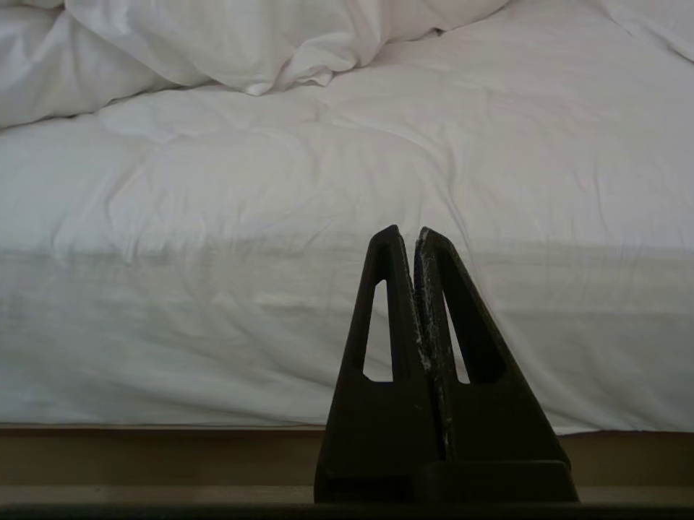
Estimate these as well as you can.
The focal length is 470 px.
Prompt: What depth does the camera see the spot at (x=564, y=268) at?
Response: roughly 14.9 inches

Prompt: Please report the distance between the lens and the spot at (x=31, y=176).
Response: roughly 17.9 inches

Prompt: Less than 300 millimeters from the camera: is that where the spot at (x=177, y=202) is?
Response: no

